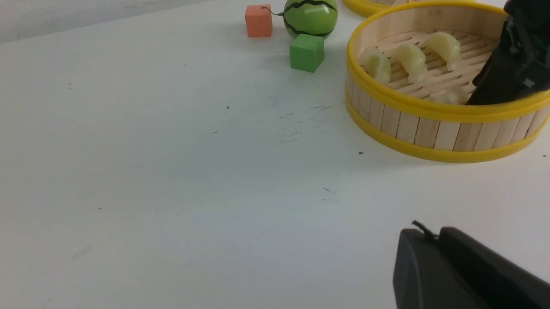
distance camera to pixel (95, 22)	71.0 centimeters
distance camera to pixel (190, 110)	48.8 centimeters
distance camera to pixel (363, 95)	40.6 centimeters
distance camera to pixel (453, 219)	34.2 centimeters
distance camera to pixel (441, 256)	9.8 centimeters
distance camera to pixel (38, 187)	41.6 centimeters
